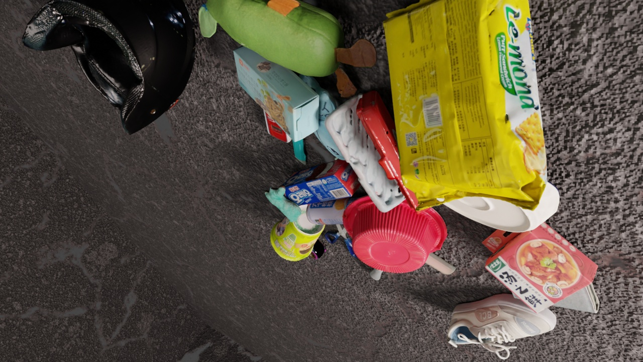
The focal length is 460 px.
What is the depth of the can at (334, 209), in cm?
92.9
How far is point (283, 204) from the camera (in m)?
0.951
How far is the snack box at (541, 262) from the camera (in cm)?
68.5
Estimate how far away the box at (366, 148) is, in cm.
71.5
